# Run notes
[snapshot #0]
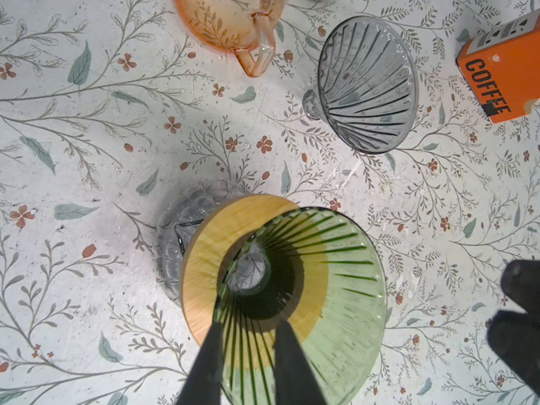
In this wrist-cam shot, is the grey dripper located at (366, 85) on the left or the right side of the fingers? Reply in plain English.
Horizontally, the grey dripper located at (366, 85) is offset from the gripper to the right.
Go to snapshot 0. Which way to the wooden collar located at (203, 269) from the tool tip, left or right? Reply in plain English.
Measured against the claw, the wooden collar located at (203, 269) lies left.
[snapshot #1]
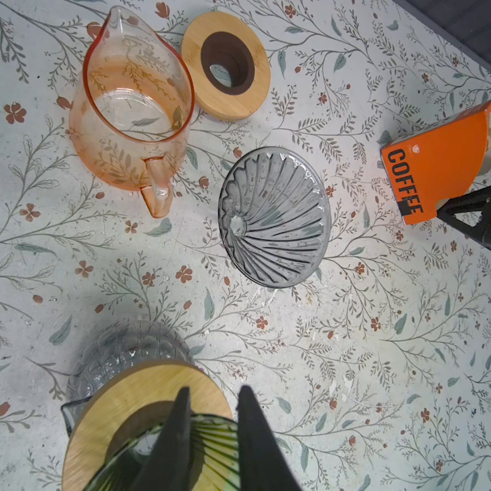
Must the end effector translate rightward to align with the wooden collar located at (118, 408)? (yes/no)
no
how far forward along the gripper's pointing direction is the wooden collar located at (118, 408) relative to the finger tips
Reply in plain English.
Along the tool axis, the wooden collar located at (118, 408) sits beyond the tool tip by 4.0cm.
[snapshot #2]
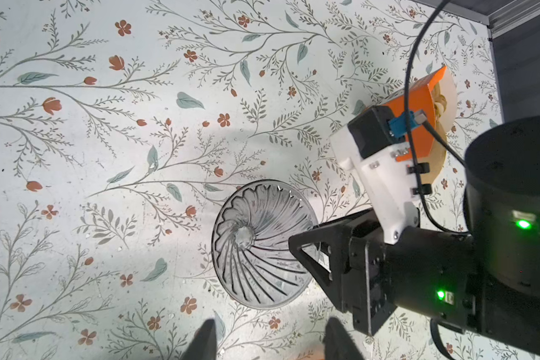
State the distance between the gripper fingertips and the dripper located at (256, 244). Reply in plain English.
From the fingertips, the distance to the dripper located at (256, 244) comes to 23.0cm.
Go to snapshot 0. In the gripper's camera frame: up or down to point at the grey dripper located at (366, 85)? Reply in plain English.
In the wrist camera frame, the gripper points at the grey dripper located at (366, 85) by going up.
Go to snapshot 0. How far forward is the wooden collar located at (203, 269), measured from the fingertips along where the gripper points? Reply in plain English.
The wooden collar located at (203, 269) lies ahead of the gripper tips, along the gripper axis, by 7.4cm.
